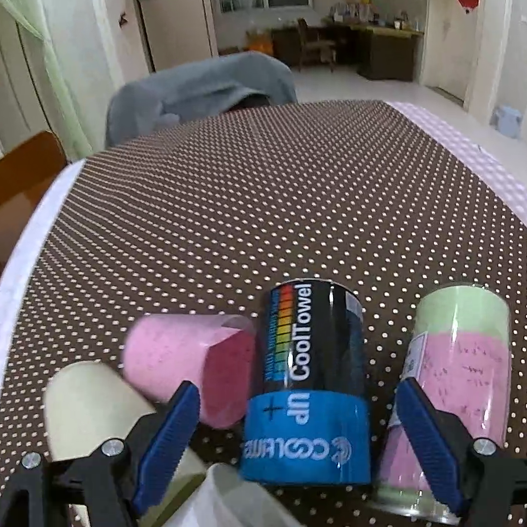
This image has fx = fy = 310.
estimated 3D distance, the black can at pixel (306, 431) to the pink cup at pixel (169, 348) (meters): 0.09
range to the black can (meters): 0.13
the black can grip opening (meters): 0.05
